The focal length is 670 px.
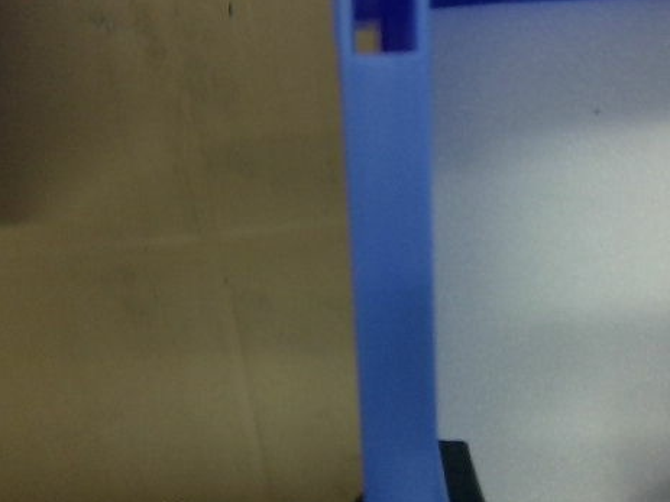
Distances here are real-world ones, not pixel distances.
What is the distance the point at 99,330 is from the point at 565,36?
285 mm

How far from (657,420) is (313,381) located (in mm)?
185

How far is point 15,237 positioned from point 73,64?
10.0 centimetres

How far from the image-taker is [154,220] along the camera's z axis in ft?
1.169

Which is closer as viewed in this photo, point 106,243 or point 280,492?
point 106,243

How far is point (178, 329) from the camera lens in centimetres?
37.8

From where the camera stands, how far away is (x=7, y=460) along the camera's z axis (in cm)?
41.6

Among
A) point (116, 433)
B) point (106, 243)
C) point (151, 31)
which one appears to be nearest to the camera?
point (151, 31)

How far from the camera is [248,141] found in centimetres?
33.8

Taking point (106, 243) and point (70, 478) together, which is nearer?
point (106, 243)

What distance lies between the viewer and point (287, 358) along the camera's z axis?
0.380 metres

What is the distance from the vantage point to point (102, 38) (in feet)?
1.069

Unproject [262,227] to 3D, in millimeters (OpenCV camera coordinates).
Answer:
(-38, -12, 354)

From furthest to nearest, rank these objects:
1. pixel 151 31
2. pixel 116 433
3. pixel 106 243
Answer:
pixel 116 433 → pixel 106 243 → pixel 151 31

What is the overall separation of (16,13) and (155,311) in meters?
0.163

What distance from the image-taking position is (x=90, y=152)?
346mm

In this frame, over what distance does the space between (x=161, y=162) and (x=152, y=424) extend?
0.517ft

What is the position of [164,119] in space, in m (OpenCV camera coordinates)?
(-0.085, -0.066, 0.337)

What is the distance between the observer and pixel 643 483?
0.349m

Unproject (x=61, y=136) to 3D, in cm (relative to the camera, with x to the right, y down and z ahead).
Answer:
(-13.7, -5.8, 34.4)

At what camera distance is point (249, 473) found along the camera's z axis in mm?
408

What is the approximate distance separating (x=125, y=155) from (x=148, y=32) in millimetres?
62

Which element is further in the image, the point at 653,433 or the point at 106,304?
the point at 106,304
